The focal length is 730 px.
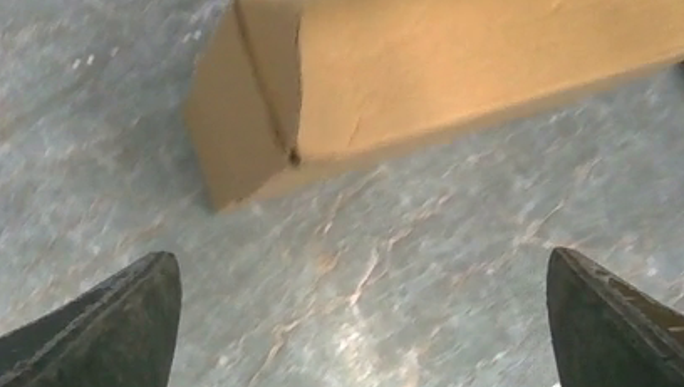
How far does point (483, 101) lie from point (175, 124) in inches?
8.24

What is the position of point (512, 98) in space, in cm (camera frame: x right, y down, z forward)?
(6.3, -3.5, 26.5)

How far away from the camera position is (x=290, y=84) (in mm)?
234

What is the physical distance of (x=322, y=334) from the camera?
42.2cm

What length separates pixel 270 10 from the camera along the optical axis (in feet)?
0.773

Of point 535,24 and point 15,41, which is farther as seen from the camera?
point 15,41

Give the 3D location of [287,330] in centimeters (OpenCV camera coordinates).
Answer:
(-3.0, 7.8, 41.7)

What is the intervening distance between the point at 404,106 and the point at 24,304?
0.242 metres

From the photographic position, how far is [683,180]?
511 millimetres

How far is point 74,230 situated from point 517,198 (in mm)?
269

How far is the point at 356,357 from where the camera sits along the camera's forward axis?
427 mm

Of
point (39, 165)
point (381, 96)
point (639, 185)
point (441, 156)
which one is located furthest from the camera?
point (639, 185)

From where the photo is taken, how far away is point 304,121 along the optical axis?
237mm

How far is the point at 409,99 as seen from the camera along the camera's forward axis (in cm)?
25.1

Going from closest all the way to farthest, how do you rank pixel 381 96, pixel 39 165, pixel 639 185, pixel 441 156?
pixel 381 96
pixel 39 165
pixel 441 156
pixel 639 185

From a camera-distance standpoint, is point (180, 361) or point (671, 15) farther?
point (180, 361)

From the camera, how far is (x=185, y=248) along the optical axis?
0.405 meters

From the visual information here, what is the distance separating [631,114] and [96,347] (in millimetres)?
474

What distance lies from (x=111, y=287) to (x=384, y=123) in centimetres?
14.4

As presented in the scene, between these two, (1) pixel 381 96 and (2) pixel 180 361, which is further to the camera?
(2) pixel 180 361

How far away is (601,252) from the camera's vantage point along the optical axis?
0.483 m

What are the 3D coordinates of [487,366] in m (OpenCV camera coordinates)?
(0.090, 0.107, 0.450)

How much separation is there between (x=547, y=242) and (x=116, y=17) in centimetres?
29.9
